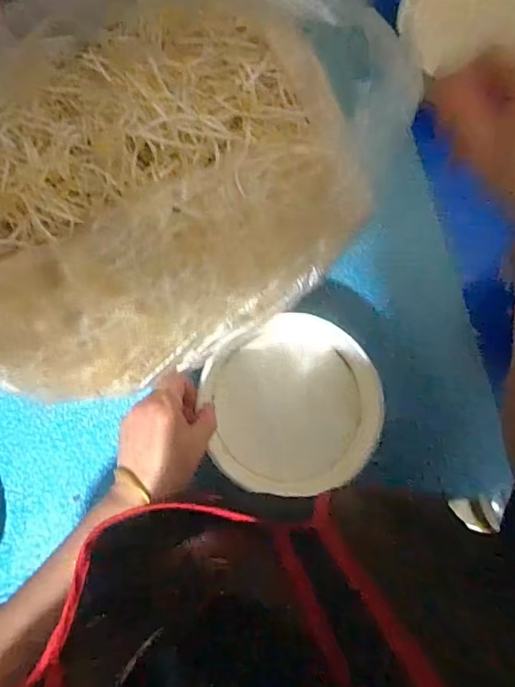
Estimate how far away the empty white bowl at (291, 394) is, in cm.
45.2
